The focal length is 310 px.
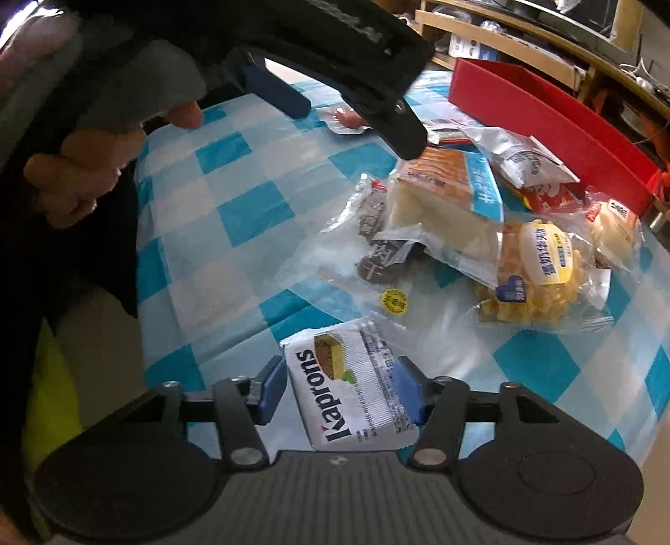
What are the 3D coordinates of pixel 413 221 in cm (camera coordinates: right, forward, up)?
(4.8, 19.3, 4.5)

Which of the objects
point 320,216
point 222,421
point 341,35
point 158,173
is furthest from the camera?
point 158,173

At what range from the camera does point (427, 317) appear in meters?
0.182

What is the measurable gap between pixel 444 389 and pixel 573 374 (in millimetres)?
138

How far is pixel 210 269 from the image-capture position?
0.207 m

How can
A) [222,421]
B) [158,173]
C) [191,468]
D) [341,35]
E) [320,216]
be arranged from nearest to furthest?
[191,468] → [222,421] → [341,35] → [320,216] → [158,173]

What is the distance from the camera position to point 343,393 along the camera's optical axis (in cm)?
11.9

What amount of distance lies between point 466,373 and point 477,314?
0.128ft

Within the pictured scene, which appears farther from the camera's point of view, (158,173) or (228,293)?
(158,173)

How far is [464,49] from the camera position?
0.868 meters

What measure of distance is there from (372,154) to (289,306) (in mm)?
165

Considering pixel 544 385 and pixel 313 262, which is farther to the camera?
pixel 313 262

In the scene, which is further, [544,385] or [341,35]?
[544,385]

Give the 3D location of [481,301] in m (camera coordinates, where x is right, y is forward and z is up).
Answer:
(0.091, 0.185, -0.006)

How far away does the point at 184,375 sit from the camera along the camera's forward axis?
6.66 inches

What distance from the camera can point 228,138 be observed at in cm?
29.5

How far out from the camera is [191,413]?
0.081 meters

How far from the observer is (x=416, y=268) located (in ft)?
0.654

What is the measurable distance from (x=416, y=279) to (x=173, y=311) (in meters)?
0.163

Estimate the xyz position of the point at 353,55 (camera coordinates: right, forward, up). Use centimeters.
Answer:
(0.6, 9.7, 9.3)

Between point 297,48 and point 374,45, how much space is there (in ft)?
0.102

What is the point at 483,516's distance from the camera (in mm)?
38

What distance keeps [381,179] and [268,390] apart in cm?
19.8
